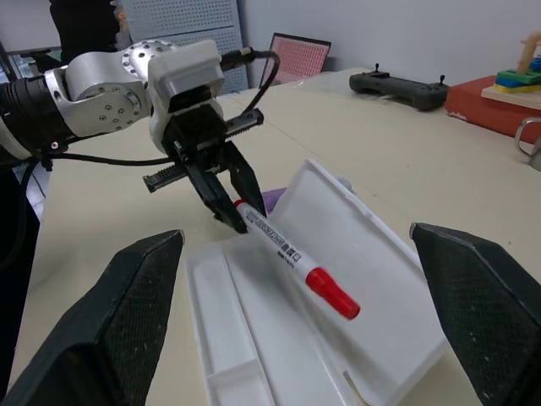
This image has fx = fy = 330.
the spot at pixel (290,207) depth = 31.6 centimetres
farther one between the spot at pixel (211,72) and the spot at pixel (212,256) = the spot at pixel (212,256)
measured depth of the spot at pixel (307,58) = 107.1 centimetres
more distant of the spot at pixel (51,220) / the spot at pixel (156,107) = the spot at pixel (51,220)
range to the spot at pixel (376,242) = 23.5 centimetres
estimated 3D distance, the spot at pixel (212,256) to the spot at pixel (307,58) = 90.9 centimetres
